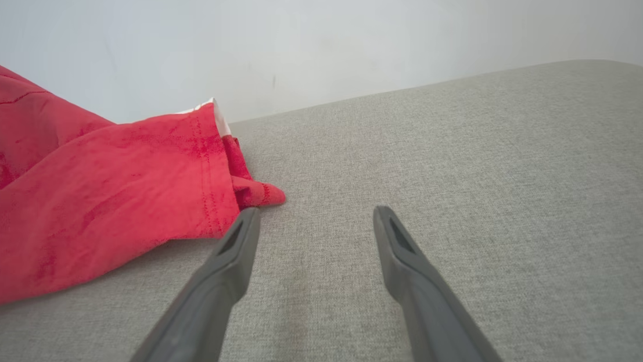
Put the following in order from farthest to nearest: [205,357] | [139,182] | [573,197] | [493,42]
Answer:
[493,42], [139,182], [573,197], [205,357]

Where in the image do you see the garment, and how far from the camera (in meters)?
(100, 210), 0.187 meters

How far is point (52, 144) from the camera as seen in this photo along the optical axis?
0.715 feet

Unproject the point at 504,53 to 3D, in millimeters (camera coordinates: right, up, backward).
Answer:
(314, 218, -500)

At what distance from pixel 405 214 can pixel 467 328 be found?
0.120 metres

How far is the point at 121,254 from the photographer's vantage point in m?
0.177

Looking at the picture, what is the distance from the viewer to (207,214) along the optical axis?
17.8cm

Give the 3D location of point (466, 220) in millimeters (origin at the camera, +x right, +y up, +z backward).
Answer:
(85, -23, -165)

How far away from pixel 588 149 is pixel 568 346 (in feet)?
0.502

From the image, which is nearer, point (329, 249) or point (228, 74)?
point (329, 249)

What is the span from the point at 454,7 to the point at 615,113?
0.329m

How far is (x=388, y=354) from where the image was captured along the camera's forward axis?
117mm

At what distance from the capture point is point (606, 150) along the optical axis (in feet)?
0.627

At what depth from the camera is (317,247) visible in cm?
17.0

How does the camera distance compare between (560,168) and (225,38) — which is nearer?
(560,168)

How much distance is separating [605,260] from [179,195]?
0.780ft

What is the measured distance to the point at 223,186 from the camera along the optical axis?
185 millimetres

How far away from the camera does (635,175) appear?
0.168 metres
